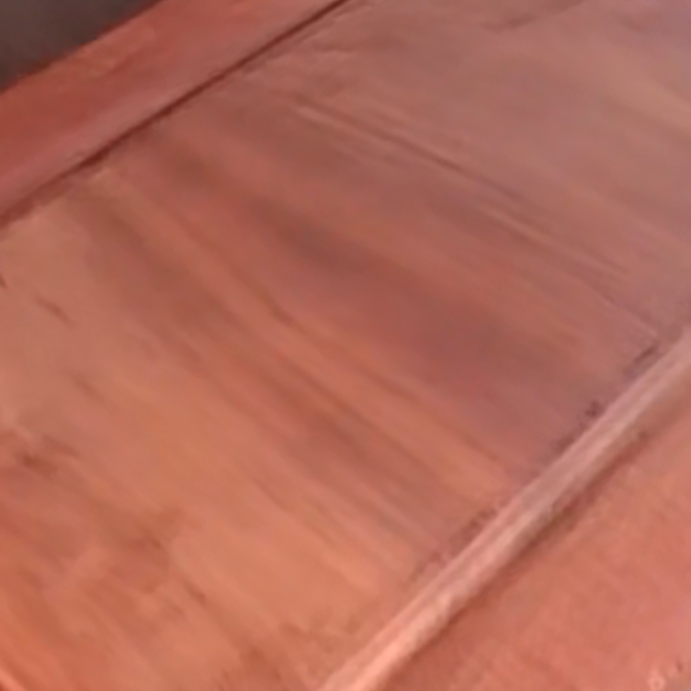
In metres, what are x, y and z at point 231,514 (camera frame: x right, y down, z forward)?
(-0.025, 0.036, 0.317)

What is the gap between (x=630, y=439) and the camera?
33.7 cm

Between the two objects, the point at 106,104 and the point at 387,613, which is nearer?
the point at 387,613

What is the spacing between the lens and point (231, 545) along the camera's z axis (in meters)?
0.313

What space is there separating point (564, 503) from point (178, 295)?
4.09 inches

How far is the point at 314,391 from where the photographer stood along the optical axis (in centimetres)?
33.8

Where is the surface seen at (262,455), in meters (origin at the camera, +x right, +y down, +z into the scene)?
(-0.019, 0.024, 0.326)

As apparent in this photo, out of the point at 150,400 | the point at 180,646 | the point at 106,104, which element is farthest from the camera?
the point at 106,104

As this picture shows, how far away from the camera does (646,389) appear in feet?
1.125

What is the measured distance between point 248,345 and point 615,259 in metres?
0.095

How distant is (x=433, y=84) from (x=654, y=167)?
2.62 inches

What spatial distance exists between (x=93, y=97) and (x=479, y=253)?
0.396 feet

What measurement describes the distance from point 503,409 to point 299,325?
53 mm

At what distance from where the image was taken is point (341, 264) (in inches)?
14.26

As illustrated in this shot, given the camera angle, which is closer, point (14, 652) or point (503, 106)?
point (14, 652)

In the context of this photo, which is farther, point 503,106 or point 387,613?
point 503,106

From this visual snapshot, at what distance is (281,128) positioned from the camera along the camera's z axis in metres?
0.393

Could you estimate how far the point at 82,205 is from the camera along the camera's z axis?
1.233 feet

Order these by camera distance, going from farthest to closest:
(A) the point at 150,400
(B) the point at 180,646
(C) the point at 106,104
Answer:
1. (C) the point at 106,104
2. (A) the point at 150,400
3. (B) the point at 180,646

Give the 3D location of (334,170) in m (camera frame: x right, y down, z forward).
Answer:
(-0.003, -0.047, 0.383)

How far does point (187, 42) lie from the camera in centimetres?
42.1

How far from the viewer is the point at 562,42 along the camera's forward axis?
1.377 feet

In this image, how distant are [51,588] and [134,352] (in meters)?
0.061
